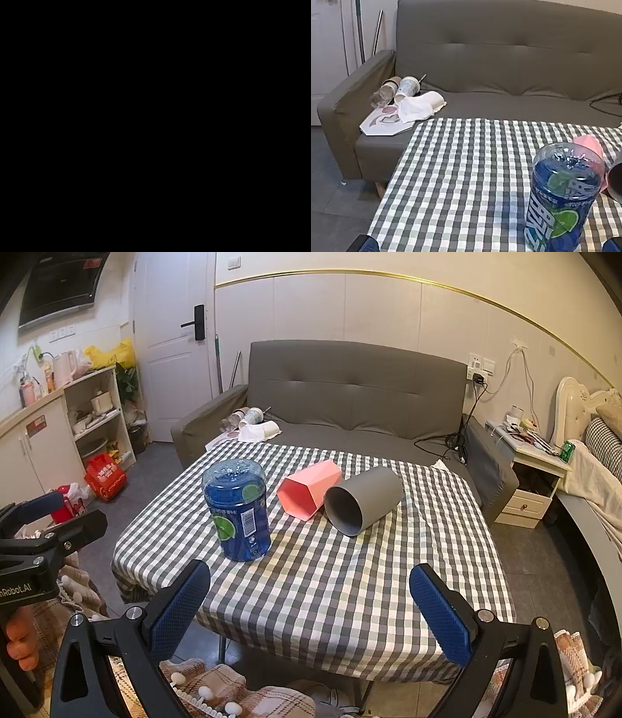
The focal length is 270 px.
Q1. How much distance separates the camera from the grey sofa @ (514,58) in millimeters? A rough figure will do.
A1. 1184 millimeters

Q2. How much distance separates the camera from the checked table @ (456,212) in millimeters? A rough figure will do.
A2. 318 millimeters

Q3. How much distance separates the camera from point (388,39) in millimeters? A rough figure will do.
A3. 1325 millimeters

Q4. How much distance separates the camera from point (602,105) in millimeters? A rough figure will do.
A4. 1140 millimeters

